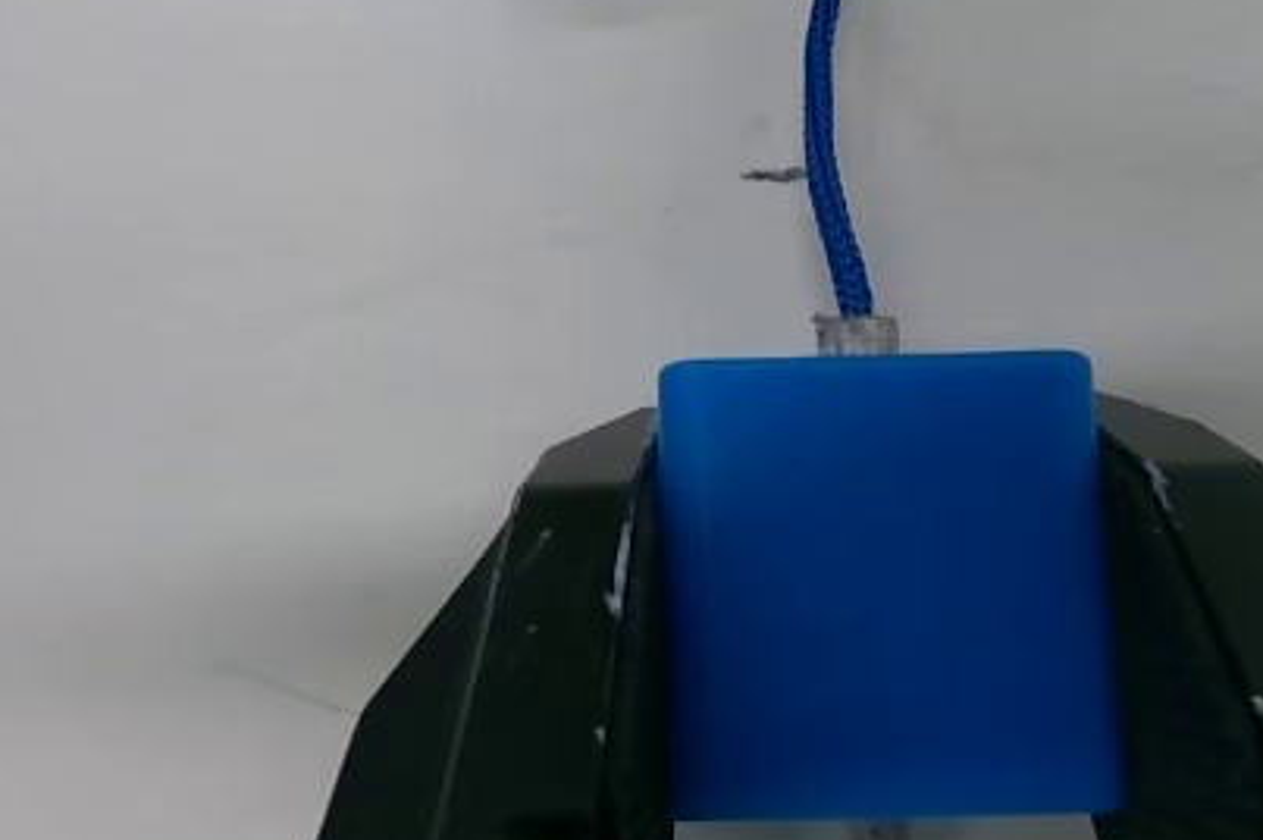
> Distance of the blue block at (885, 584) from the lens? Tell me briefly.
Maybe 8 cm.
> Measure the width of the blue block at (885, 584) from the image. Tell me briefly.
Around 3 cm, I'd say.
